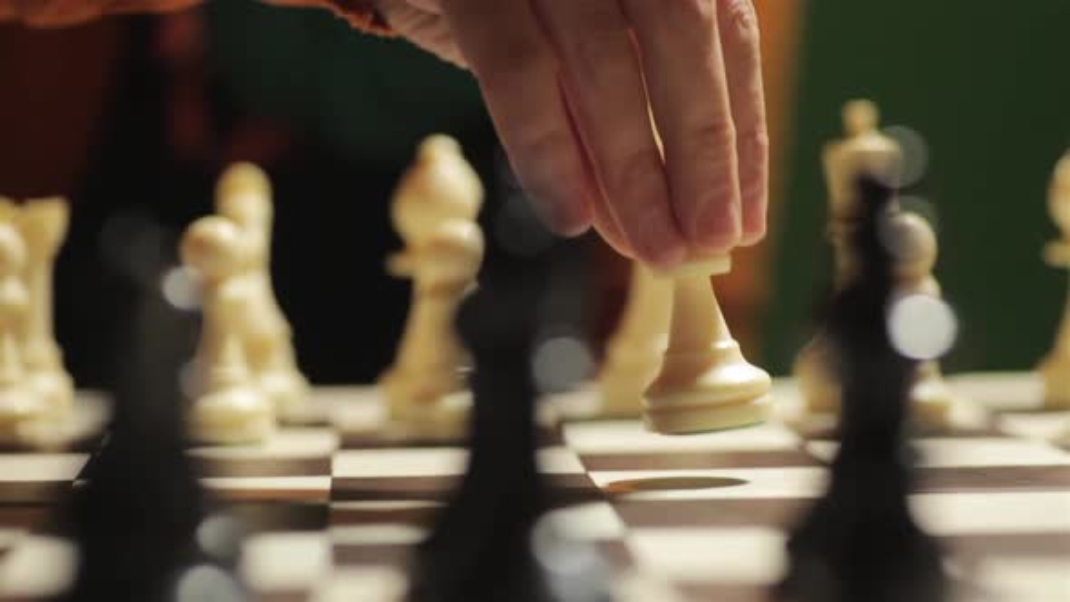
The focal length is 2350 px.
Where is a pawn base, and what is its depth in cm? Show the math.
Location: (708, 392)
Edges: (644, 403), (771, 381)
Apparent size = sqrt((771 - 644)^2 + (403 - 381)^2) = 129 px
Real size ≈ 3.0 cm
Depth = focal length * real size / apparent size = 2350 * 3.0 / 129 = 54.7 cm
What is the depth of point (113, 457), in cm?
44.7
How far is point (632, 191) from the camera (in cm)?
52.3
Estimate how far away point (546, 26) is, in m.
0.530
